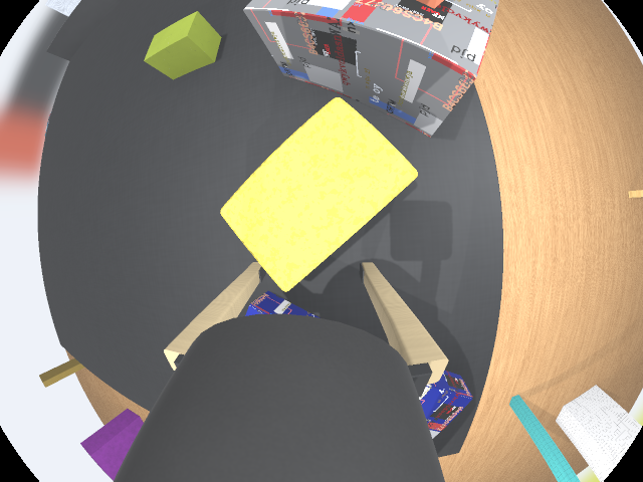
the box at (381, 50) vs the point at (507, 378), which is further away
the point at (507, 378)

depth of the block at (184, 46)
144 mm

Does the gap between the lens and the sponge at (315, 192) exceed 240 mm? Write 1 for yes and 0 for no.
0

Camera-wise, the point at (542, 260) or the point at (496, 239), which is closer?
the point at (496, 239)

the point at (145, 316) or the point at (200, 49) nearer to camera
the point at (200, 49)

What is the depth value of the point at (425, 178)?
161 mm

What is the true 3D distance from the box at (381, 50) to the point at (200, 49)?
195 mm

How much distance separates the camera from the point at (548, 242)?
687 mm

